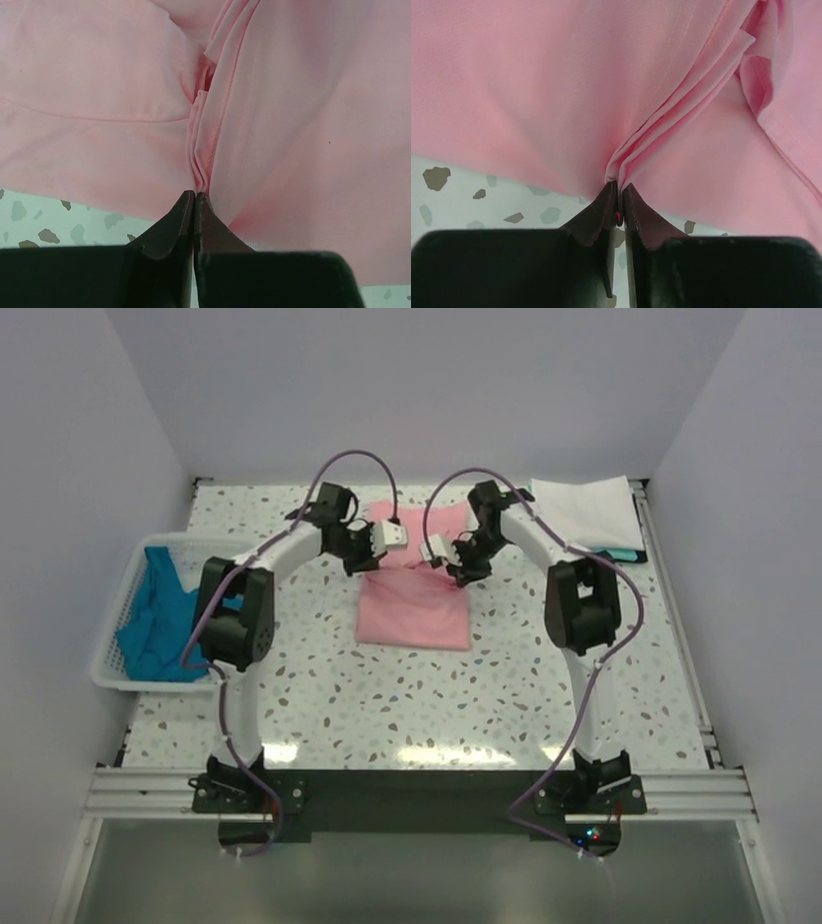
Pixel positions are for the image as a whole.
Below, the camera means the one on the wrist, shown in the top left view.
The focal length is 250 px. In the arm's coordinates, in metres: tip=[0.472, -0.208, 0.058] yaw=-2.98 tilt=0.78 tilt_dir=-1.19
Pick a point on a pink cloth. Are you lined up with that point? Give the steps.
Pink cloth: pixel (199, 160)
Spot straight below the gripper: (203, 189)
Error right in the image ≈ -0.003 m
Error up in the image ≈ 0.020 m
Image right, in the arm's axes = (cos(yaw), sin(yaw)) = (cos(-2.98), sin(-2.98)) = (-0.987, -0.161)
Image up, in the arm's axes = (-sin(yaw), cos(yaw)) = (0.161, -0.987)
Move = error right * image right + error up * image up = -0.003 * (-0.987, -0.161) + 0.020 * (0.161, -0.987) = (0.006, -0.019) m
Target = tip + move = (0.472, -0.208) + (0.006, -0.019) = (0.478, -0.227) m
Distance to move = sqrt(0.006^2 + (-0.019)^2) = 0.01992 m
Lined up (within 0.02 m)? 0.01992 < 0.02, so yes
